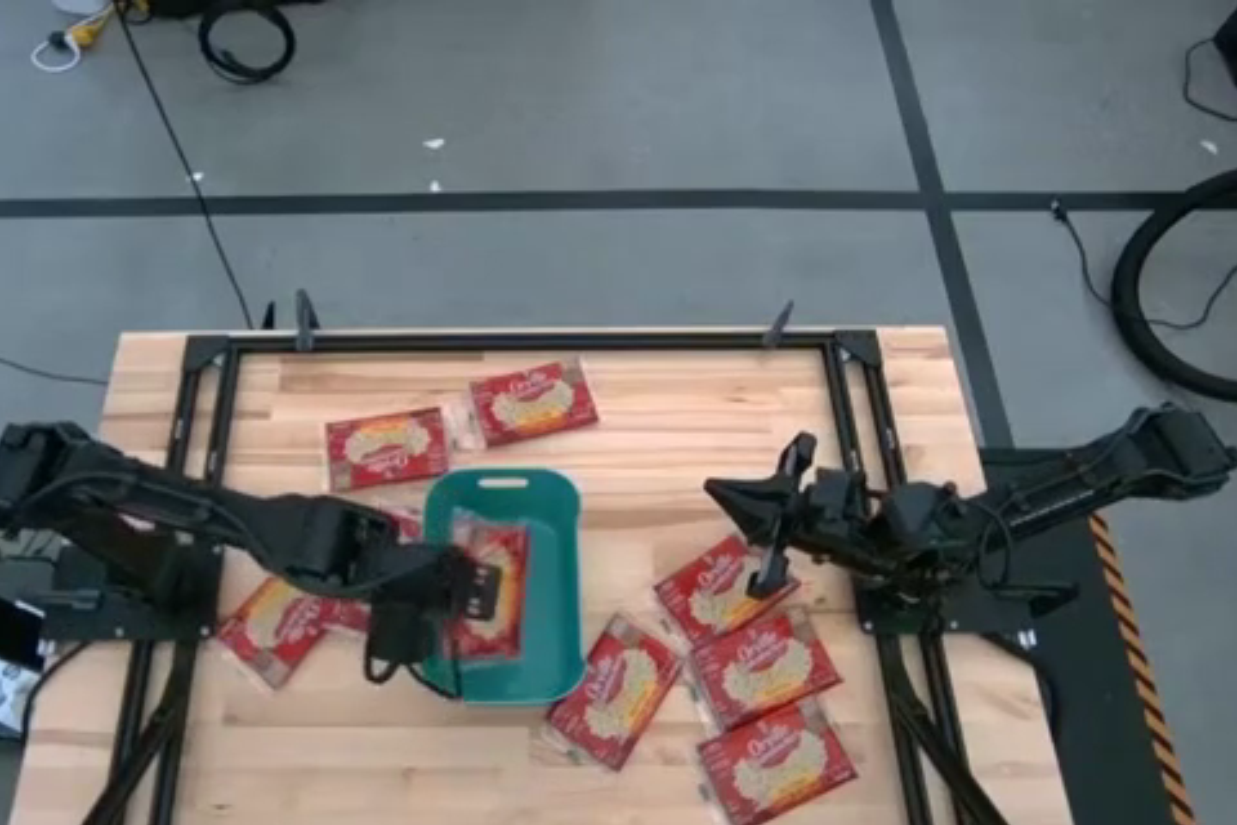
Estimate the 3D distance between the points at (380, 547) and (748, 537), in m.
0.385
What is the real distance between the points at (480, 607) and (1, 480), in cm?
42.1
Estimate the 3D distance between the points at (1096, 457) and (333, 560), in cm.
71.3
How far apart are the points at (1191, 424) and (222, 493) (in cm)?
89.5
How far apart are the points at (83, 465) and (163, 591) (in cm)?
30.7
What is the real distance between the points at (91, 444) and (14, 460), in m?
0.079
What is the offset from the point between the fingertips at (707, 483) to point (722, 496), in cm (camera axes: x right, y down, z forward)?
1.3, 1.3, -1.1
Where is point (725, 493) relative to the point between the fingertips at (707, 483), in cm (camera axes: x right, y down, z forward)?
1.6, 1.0, -1.3
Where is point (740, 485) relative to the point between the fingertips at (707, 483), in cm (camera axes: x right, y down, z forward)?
3.2, 0.2, -0.9
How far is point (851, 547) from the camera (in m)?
0.819
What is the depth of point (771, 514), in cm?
81.4
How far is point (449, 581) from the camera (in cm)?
70.6
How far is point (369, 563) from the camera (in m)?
0.702
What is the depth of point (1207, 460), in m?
0.767
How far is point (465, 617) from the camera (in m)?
0.804
